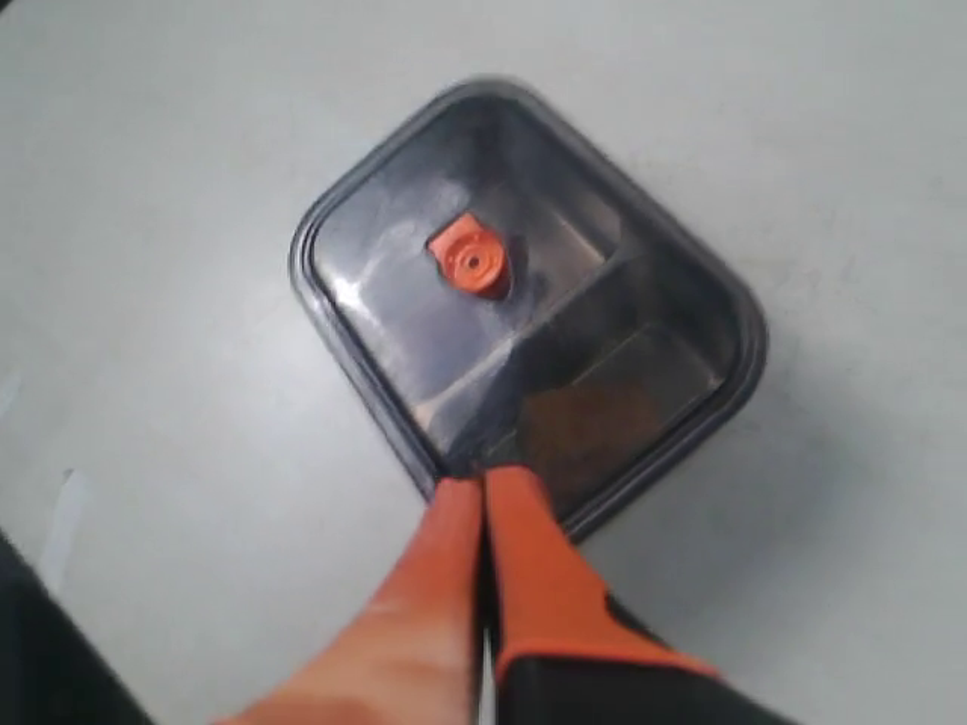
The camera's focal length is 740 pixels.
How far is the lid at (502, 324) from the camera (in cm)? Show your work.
Real size ≈ 15.6 cm
Edges: (384, 428), (649, 198)
Size in pixels = √((649 − 384)² + (428 − 198)²) = 351 px
Distance from the camera = focal length × real size ÷ size in pixels = 740 × 15.6 ÷ 351 = 32.9 cm
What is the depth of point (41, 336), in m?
0.53
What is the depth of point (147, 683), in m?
0.39
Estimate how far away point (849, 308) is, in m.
0.35
